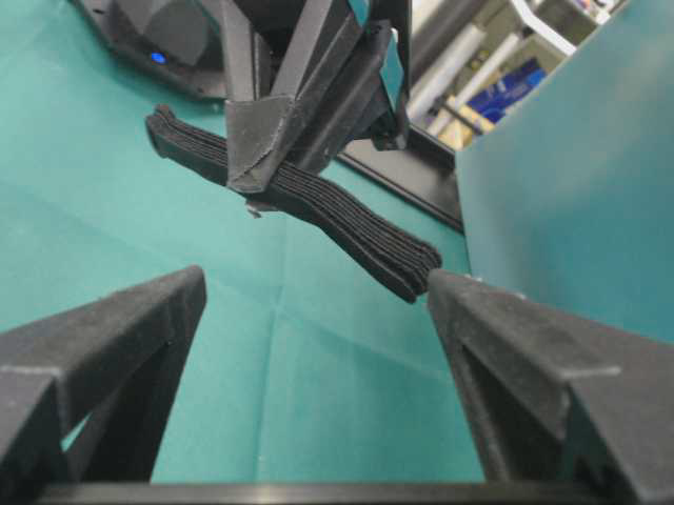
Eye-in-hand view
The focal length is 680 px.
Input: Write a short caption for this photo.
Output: A robot gripper holding a dark ribbed strip over a green work surface.
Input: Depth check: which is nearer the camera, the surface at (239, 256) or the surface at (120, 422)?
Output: surface at (120, 422)
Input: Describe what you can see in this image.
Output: A black robotic gripper holds a dark ridged strip above a green surface, with two dark gripper fingers in the foreground and some clutter in the background at the upper right.
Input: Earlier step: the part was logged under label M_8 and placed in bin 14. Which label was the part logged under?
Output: The part was logged under label M_8.
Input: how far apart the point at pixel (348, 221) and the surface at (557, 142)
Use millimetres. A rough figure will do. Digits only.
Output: 595
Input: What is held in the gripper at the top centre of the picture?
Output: It is a dark, flat strip with ridges running along its length.
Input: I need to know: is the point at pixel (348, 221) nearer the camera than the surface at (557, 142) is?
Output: yes
